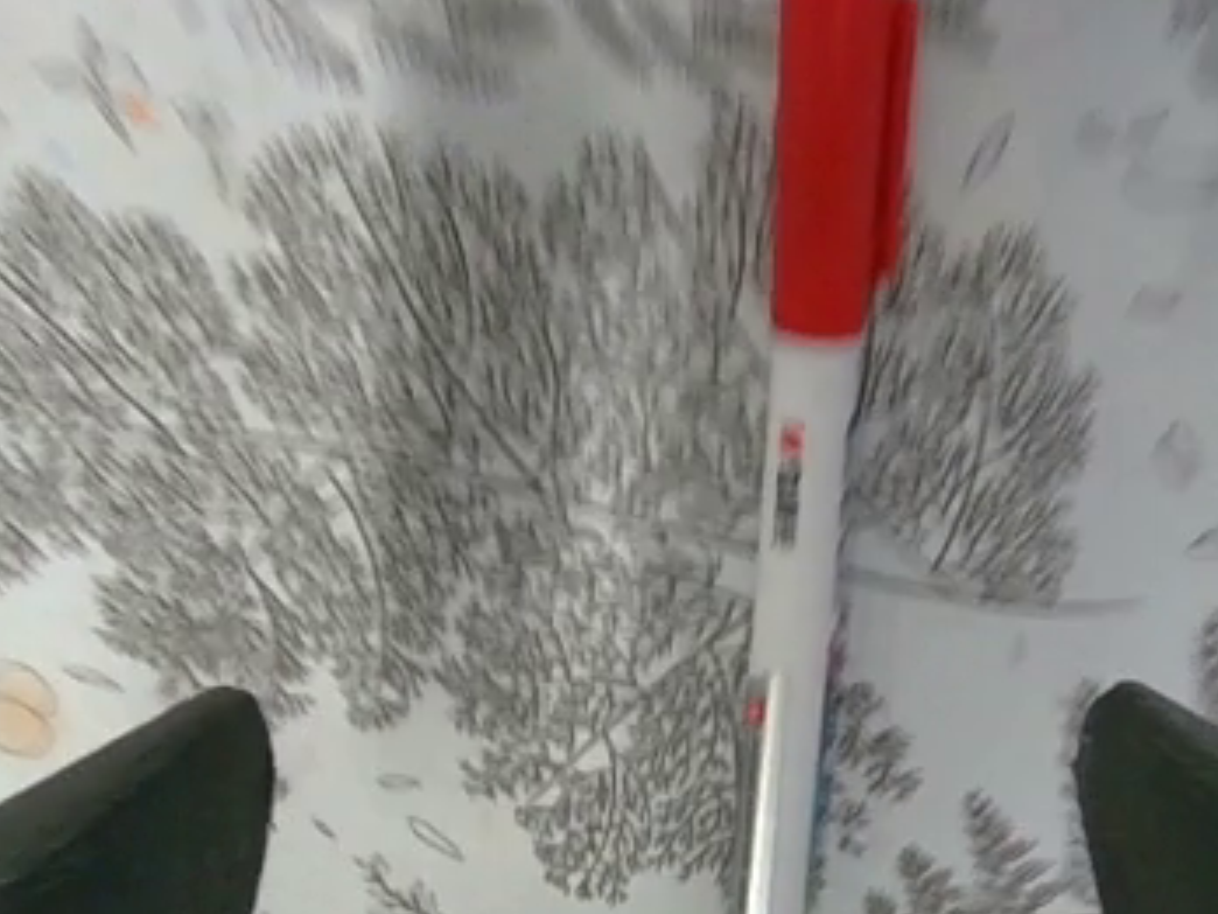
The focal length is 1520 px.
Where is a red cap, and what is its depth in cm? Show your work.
Position in the image: (845, 5)
Edges: (778, 138), (907, 144)
Size in the image = √((907 − 778)² + (144 − 138)²) = 129 px
Physical size ≈ 1.5 cm
Depth = focal length × physical size ÷ size in the image = 1520 × 1.5 ÷ 129 = 17.7 cm
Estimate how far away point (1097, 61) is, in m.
0.165
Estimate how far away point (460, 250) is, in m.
0.183
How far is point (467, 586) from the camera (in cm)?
19.9
